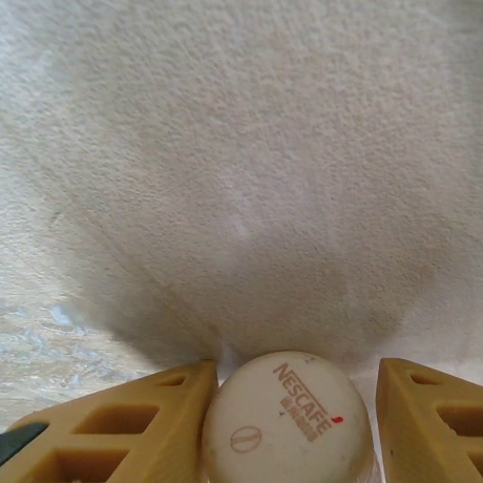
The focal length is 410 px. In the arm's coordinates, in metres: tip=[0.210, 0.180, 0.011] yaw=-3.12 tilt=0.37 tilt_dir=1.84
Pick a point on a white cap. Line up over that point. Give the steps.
White cap: at (288, 419)
Spot straight below the gripper: (297, 368)
Error right in the picture: about -0.003 m
Error up in the picture: about 0.021 m, after correcting for the viewing angle (in raw pixels, the point is below the landing spot)
Picture right, in the arm's axes = (cos(yaw), sin(yaw)) = (cos(-3.12), sin(-3.12)) = (-1.000, -0.022)
Picture up, in the arm's axes = (-sin(yaw), cos(yaw)) = (0.022, -1.000)
Move = error right * picture right + error up * picture up = -0.003 * (-1.000, -0.022) + 0.021 * (0.022, -1.000) = (0.003, -0.021) m
New position = tip + move = (0.210, 0.180) + (0.003, -0.021) = (0.213, 0.159) m
Length of the move = sqrt(0.003^2 + (-0.021)^2) = 0.021 m
Already lined up (within 0.02 m)? 0.021 >= 0.02, so no
